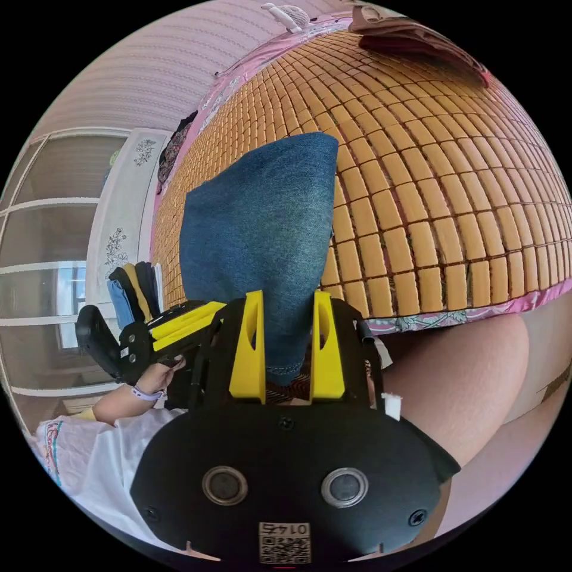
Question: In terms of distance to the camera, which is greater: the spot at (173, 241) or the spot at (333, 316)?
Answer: spot at (173, 241)

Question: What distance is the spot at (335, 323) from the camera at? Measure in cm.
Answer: 8.8

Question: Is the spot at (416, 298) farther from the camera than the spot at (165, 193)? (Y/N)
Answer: N

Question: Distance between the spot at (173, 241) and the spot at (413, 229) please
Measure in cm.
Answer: 71.4

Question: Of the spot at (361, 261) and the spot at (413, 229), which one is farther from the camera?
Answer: spot at (361, 261)

